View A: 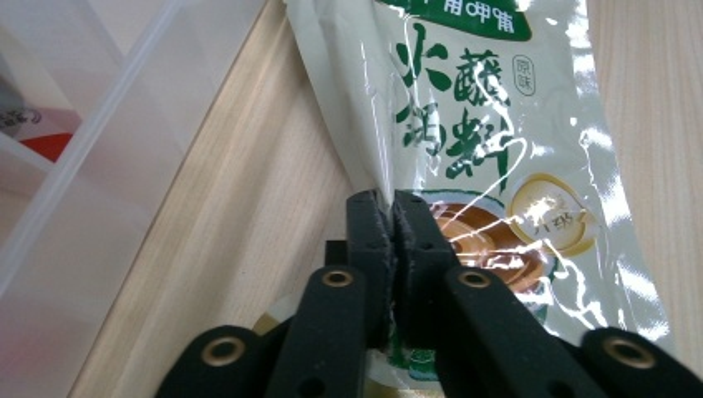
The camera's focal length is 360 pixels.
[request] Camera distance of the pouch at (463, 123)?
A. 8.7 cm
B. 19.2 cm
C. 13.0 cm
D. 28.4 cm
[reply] C. 13.0 cm
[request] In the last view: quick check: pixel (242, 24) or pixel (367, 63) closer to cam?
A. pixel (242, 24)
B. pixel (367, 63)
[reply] B. pixel (367, 63)
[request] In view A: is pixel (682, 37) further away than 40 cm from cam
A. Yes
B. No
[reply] B. No
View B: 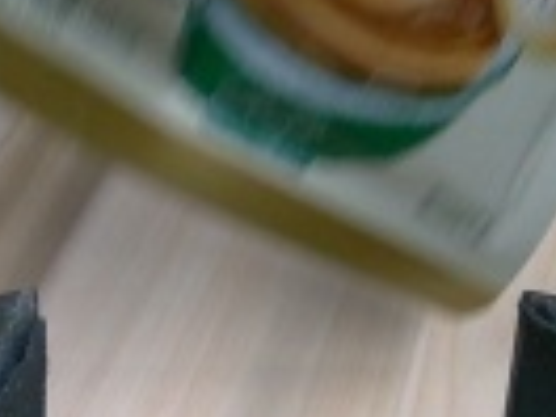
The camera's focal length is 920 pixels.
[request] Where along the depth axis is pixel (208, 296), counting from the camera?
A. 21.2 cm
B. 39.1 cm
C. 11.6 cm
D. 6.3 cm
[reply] A. 21.2 cm
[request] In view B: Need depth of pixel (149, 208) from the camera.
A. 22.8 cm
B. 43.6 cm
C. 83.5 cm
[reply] A. 22.8 cm
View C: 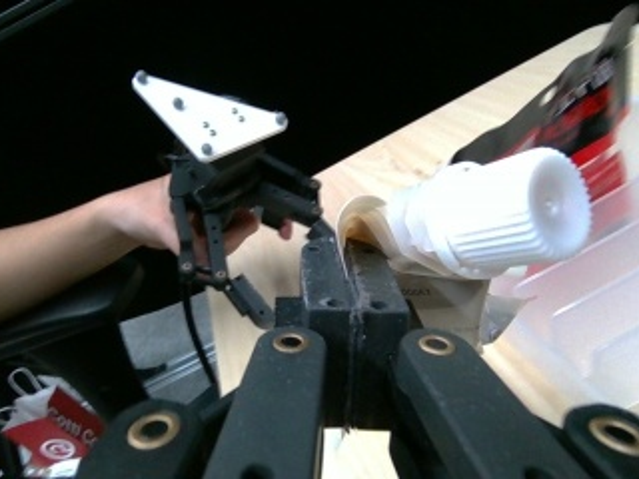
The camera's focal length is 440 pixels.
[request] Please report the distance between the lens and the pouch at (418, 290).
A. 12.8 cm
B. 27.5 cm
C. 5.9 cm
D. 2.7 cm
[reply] A. 12.8 cm
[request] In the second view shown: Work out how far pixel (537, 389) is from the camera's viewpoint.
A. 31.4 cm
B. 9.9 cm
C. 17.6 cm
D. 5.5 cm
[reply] B. 9.9 cm
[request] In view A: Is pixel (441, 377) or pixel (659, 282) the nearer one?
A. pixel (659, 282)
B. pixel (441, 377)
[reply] B. pixel (441, 377)
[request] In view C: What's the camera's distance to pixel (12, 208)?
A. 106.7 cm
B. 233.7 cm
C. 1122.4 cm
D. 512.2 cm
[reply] A. 106.7 cm
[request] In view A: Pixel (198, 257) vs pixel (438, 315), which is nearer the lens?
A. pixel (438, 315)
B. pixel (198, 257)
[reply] A. pixel (438, 315)
